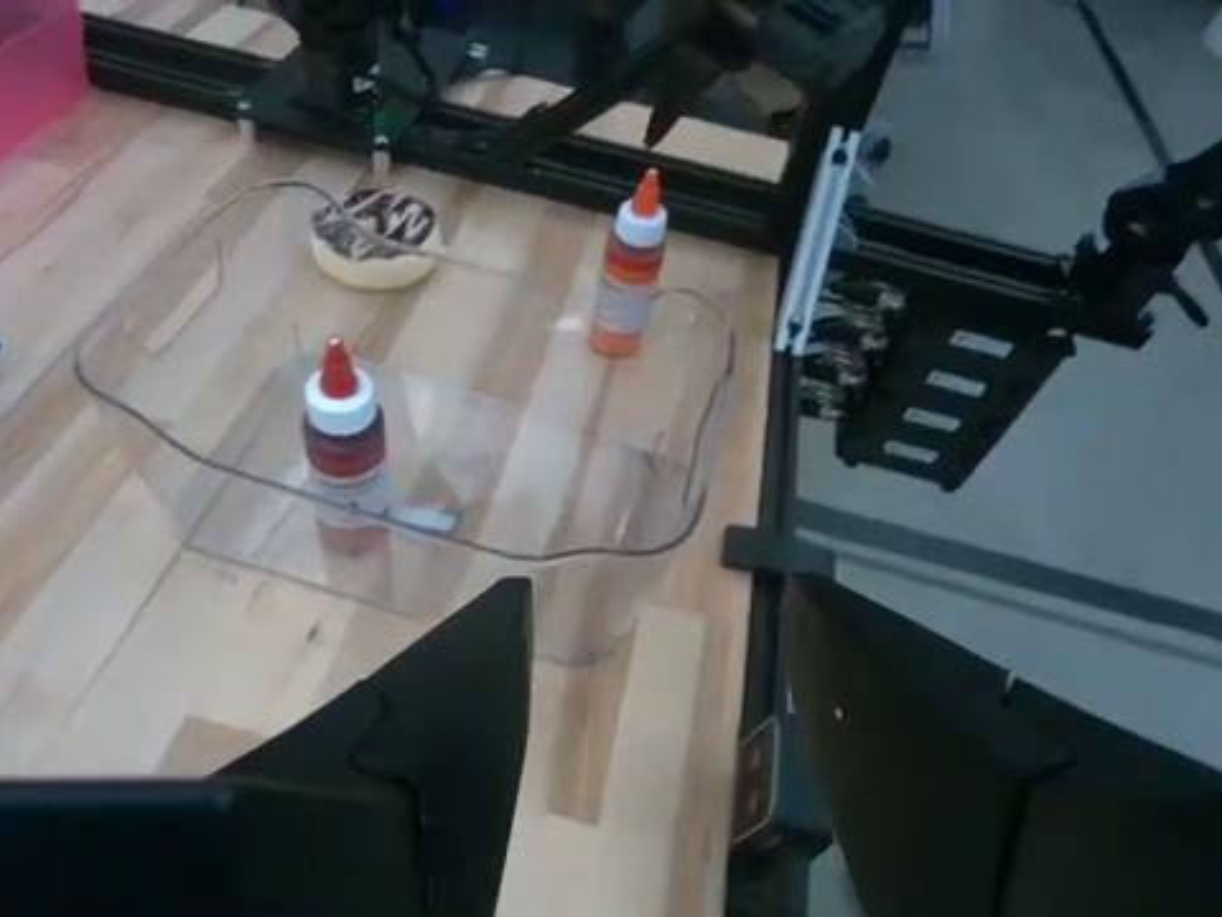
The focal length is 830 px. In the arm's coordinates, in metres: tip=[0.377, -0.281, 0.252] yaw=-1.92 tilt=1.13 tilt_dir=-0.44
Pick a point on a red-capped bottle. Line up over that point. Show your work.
Red-capped bottle: at (347, 454)
Spot straight below the gripper: below the picture
Error right in the picture ≈ -0.083 m
Error up in the picture ≈ 0.182 m
Picture right, in the arm's axes = (cos(yaw), sin(yaw)) = (cos(-1.92), sin(-1.92)) = (-0.342, -0.940)
Picture up, in the arm's axes = (-sin(yaw), cos(yaw)) = (0.940, -0.342)
Move = error right · picture right + error up · picture up = -0.083 · (-0.342, -0.940) + 0.182 · (0.940, -0.342) = (0.199, 0.016) m
Target = tip + move = (0.377, -0.281) + (0.199, 0.016) = (0.576, -0.265) m
Length of the move = √(0.199² + 0.016²) = 0.200 m
Lined up before the move (within 0.02 m)? 0.200 ≥ 0.02, so no
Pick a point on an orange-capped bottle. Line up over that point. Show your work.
Orange-capped bottle: at (635, 245)
Spot straight below the gripper: below the picture
Error right in the picture ≈ 0.043 m
Error up in the picture ≈ 0.356 m
Picture right, in the arm's axes = (cos(yaw), sin(yaw)) = (cos(-1.92), sin(-1.92)) = (-0.342, -0.940)
Picture up, in the arm's axes = (-sin(yaw), cos(yaw)) = (0.940, -0.342)
Move = error right · picture right + error up · picture up = 0.043 · (-0.342, -0.940) + 0.356 · (0.940, -0.342) = (0.320, -0.162) m
Target = tip + move = (0.377, -0.281) + (0.320, -0.162) = (0.697, -0.443) m
Length of the move = √(0.320² + (-0.162)²) = 0.359 m
Lined up before the move (within 0.02 m)? 0.359 ≥ 0.02, so no
